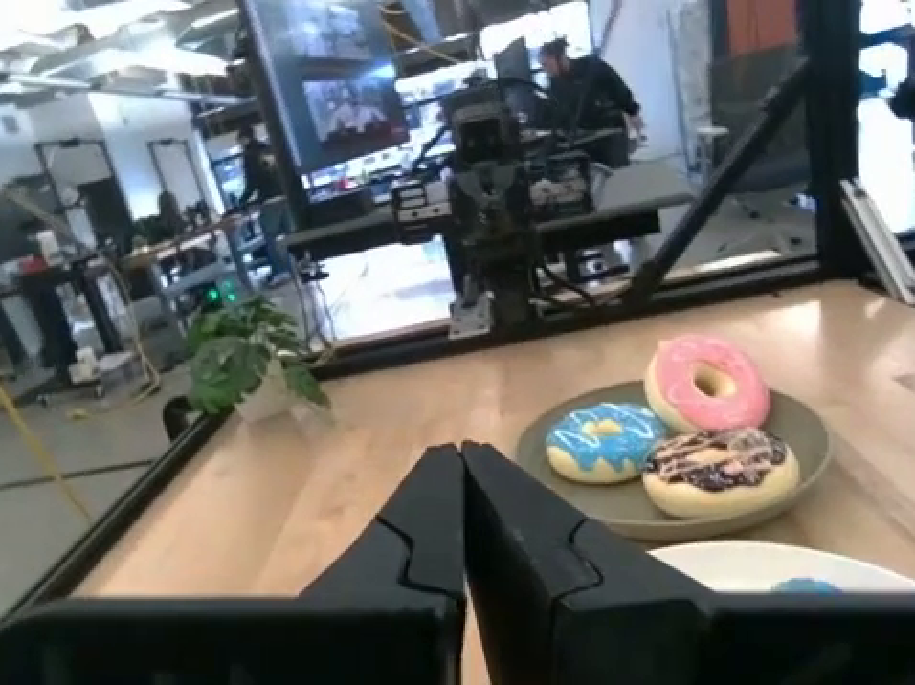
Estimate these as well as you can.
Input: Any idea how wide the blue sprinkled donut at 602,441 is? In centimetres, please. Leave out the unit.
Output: 7.1
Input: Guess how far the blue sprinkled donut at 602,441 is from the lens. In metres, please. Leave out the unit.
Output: 0.425
